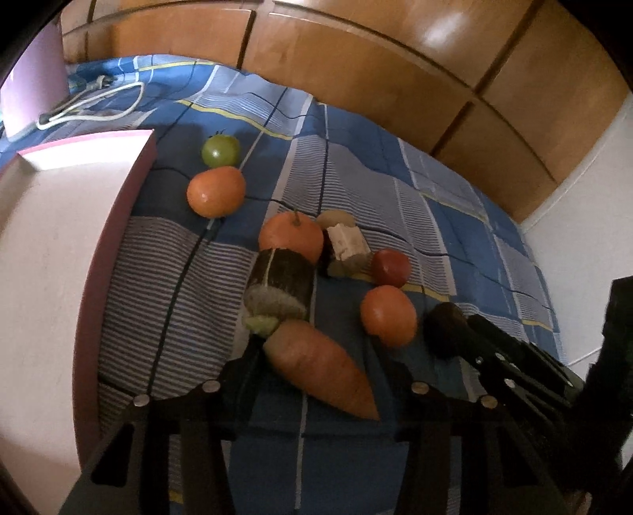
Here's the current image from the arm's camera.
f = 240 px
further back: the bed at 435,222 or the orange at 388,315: The bed
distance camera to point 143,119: 16.5 centimeters
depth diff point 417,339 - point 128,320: 6.2 centimeters
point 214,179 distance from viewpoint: 13.7 centimeters
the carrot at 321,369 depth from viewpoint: 10.1 centimeters
